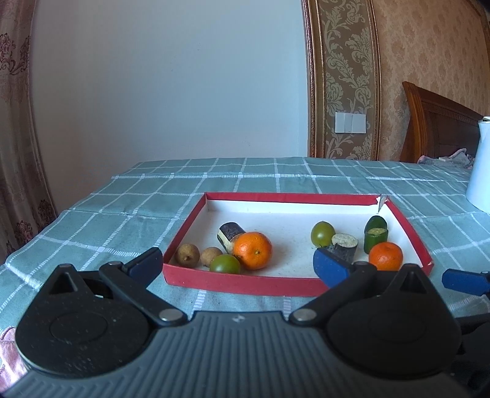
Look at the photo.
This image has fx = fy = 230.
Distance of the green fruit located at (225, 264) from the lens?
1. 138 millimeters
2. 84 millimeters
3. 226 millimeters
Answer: 3. 226 millimeters
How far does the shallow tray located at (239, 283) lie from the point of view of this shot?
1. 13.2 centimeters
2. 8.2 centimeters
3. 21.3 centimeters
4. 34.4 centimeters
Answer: 3. 21.3 centimeters
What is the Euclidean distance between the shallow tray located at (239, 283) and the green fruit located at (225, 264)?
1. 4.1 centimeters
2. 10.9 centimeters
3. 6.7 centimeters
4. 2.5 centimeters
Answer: 4. 2.5 centimeters
